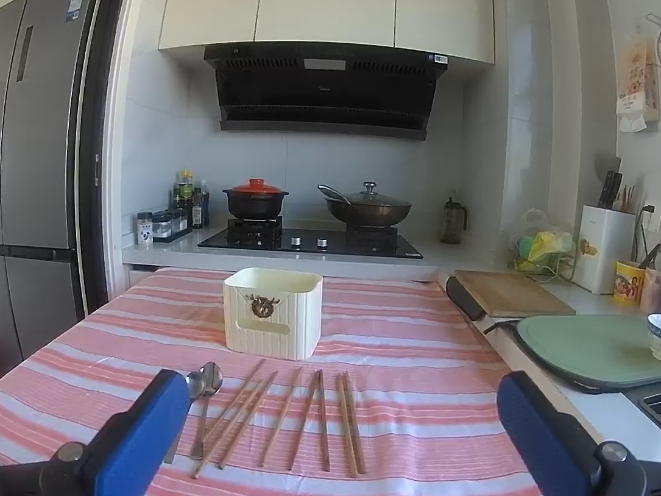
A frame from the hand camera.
- For grasp planning: is the width of the red-lidded pot seen at (254,200) more than 43 centimetres? Reply YES or NO.
- NO.
- With the red-lidded pot seen at (254,200) as the goal, is the required motion of the wooden cutting board seen at (505,294) to the left or to the right in the image?
- Left.
- camera-relative depth of the wooden cutting board seen at (505,294) versus the red-lidded pot seen at (254,200): closer or farther?
- Closer.
- In relation to the green tray seen at (599,351), is the red-lidded pot seen at (254,200) right or left in the image?
- Left.
